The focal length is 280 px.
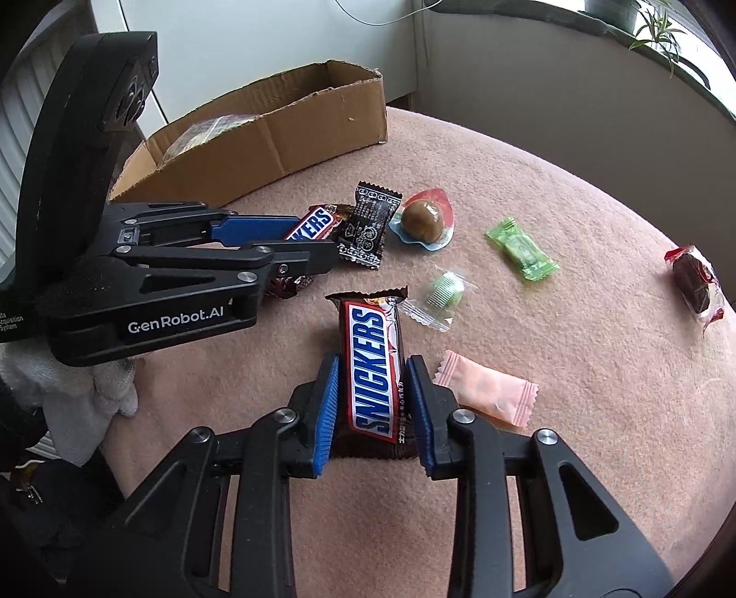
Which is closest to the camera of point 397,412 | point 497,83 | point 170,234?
point 397,412

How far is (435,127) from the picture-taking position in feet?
0.803

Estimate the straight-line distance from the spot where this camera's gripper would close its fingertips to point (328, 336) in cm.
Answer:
2.8

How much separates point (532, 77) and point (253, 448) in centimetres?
72.6

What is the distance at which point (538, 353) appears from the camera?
122 millimetres

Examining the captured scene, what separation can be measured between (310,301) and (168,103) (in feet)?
1.281

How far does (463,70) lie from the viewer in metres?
0.510

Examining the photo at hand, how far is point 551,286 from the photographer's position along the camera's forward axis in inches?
5.53

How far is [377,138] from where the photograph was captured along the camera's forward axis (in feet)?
0.751

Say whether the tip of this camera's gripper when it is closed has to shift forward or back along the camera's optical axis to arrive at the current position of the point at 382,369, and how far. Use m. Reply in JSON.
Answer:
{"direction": "back", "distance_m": 0.020}

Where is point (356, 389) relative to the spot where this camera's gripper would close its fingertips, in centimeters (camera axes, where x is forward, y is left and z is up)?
(-2.6, 0.6, -0.1)

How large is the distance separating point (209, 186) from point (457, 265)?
19.4cm

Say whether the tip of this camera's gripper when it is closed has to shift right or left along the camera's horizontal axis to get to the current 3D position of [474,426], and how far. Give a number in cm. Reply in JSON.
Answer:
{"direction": "right", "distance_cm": 2.9}

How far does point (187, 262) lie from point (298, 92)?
1.046 feet

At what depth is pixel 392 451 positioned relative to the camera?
10.4cm

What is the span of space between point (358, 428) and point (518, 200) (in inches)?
7.17

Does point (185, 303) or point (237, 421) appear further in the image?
point (237, 421)

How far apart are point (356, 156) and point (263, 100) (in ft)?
0.600

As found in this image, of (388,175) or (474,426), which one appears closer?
(474,426)

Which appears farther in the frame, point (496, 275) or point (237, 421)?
point (496, 275)

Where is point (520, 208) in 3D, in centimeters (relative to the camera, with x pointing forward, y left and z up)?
(17.5, -10.7, 5.9)

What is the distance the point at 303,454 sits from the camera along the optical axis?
0.211ft

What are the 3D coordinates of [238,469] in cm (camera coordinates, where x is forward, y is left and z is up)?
(6.1, 3.7, -5.0)

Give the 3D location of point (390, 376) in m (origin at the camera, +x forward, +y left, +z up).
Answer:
(0.107, -0.008, -0.034)

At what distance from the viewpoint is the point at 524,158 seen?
0.210 metres

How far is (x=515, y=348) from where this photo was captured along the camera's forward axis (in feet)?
0.412

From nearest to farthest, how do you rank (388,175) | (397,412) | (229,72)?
(397,412) < (388,175) < (229,72)
